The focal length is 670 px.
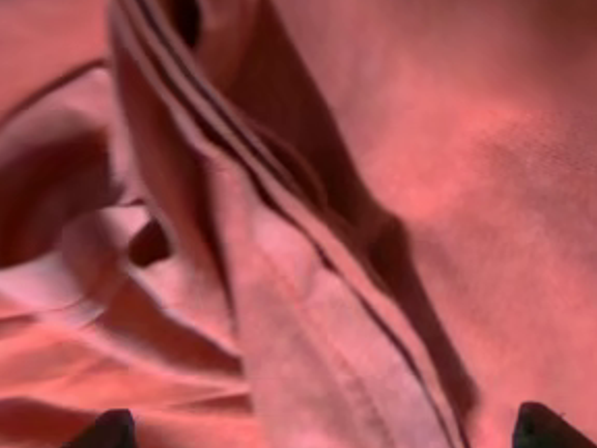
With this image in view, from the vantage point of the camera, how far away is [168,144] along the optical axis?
132 millimetres

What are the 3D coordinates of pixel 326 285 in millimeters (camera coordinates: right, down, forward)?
(6, 13, 141)

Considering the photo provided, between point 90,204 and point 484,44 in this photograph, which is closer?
point 484,44

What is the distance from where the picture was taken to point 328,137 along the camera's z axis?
0.134 m

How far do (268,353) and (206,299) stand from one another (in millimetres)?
19

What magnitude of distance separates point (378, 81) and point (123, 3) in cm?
4.8

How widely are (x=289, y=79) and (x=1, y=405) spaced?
0.125m

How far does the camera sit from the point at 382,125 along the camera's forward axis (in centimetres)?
12.9

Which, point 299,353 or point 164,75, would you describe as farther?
point 299,353

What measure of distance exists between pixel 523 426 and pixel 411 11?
7.3 cm

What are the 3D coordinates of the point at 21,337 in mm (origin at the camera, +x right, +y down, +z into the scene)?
(-65, 27, 160)

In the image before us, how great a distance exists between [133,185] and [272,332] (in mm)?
43

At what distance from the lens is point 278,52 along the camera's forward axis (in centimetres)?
13.0

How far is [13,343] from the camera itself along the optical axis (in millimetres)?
162

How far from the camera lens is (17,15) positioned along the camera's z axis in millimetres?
127

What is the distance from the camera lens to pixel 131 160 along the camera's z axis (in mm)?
129

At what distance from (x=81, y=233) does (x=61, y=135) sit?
2.0cm

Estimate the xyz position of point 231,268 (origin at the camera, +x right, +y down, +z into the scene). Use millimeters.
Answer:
(-14, 9, 141)

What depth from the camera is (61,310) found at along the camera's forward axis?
5.39 inches

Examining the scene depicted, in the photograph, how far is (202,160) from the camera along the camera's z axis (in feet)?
0.439
